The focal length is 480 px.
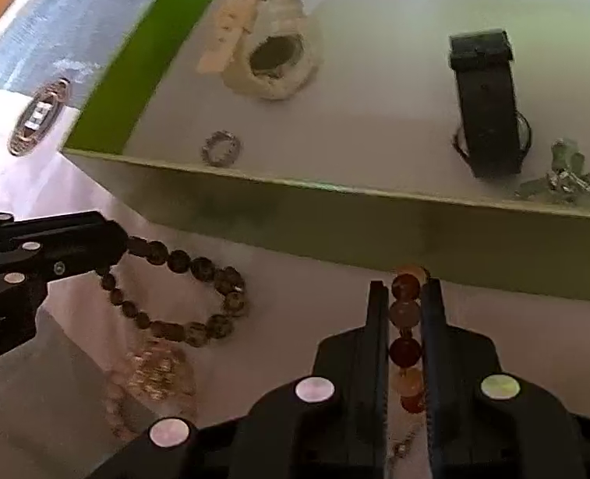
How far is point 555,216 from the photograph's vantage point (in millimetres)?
103

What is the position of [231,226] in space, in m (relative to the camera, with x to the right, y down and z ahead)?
(-0.027, -0.005, 0.203)

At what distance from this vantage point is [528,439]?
6.4cm

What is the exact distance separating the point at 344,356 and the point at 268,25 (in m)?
0.214

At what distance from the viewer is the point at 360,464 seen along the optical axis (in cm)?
7.0

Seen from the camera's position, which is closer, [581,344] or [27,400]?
[581,344]

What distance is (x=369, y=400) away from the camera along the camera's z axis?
0.082 meters

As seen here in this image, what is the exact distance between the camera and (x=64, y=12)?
1.535 ft

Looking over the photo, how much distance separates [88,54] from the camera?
38.7 centimetres

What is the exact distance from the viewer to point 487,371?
8.6 centimetres

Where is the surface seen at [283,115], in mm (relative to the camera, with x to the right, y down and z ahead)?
(-7, -65, 251)

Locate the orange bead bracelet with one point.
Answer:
[404,353]

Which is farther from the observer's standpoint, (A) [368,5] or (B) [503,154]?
(A) [368,5]

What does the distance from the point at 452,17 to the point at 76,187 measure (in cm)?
26.4

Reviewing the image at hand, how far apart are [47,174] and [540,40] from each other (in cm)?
34.6

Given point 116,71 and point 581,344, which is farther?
point 116,71

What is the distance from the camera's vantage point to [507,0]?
0.221 meters

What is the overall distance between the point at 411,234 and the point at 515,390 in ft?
0.240
